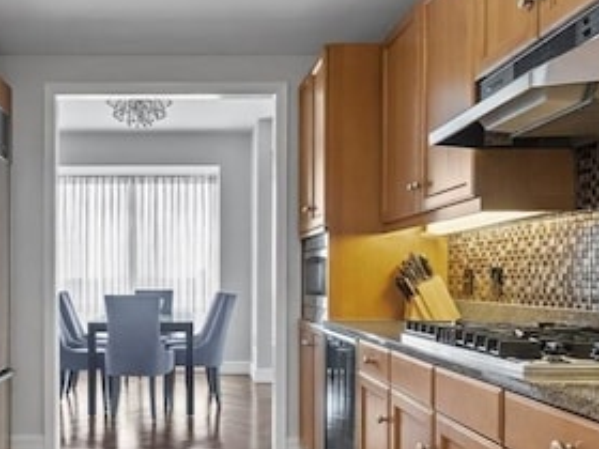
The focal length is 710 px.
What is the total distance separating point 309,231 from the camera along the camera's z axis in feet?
13.3

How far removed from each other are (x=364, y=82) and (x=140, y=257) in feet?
16.1

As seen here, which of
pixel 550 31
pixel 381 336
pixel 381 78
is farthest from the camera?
pixel 381 78

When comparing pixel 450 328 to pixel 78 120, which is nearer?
pixel 450 328

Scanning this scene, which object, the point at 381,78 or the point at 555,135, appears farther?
the point at 381,78

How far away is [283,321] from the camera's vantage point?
4.24 metres

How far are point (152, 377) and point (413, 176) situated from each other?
115 inches

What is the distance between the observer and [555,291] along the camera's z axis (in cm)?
271

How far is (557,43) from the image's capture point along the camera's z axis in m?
2.05

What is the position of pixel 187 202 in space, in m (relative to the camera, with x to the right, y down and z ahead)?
(-1.29, -0.25, 8.04)

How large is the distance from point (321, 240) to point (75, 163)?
4848 millimetres

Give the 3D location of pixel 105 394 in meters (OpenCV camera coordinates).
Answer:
(-1.54, 1.35, 5.43)

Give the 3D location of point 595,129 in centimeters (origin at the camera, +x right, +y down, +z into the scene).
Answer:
(84, -27, 231)

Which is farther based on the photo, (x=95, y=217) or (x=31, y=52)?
(x=95, y=217)

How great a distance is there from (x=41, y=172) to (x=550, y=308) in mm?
2821

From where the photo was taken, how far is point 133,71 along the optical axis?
4.25 meters

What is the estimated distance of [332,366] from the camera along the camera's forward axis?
10.8 ft

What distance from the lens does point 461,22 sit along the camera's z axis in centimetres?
268

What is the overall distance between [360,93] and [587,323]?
168cm

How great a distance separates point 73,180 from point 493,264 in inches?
224

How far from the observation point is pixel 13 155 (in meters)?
4.05

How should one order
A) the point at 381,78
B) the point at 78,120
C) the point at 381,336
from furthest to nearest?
the point at 78,120, the point at 381,78, the point at 381,336

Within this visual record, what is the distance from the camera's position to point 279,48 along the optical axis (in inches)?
168
